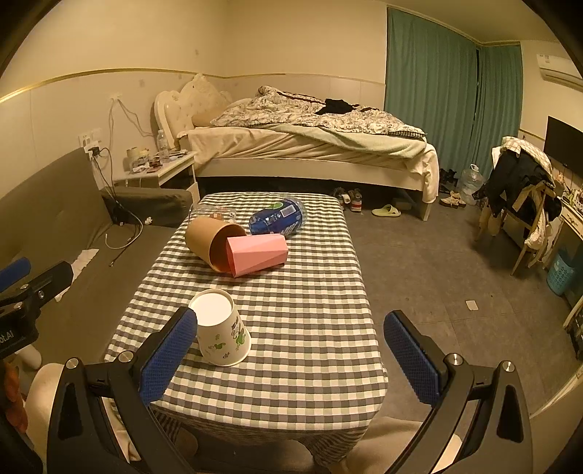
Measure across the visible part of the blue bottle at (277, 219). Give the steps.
Real span: about 6.7 cm
Endpoints: (270, 205), (285, 235)
Span in pixels = sqrt((285 - 270)^2 + (235 - 205)^2) = 34 px
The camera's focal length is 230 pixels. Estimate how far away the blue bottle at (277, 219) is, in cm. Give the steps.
Distance = focal length * real span / span in pixels = 230 * 6.7 / 34 = 45.3 cm
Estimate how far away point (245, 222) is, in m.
0.510
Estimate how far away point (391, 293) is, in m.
0.998
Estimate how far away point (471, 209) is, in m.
1.909
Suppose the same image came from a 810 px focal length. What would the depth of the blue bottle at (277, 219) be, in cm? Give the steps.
Distance = focal length * real span / span in pixels = 810 * 6.7 / 34 = 159.6 cm
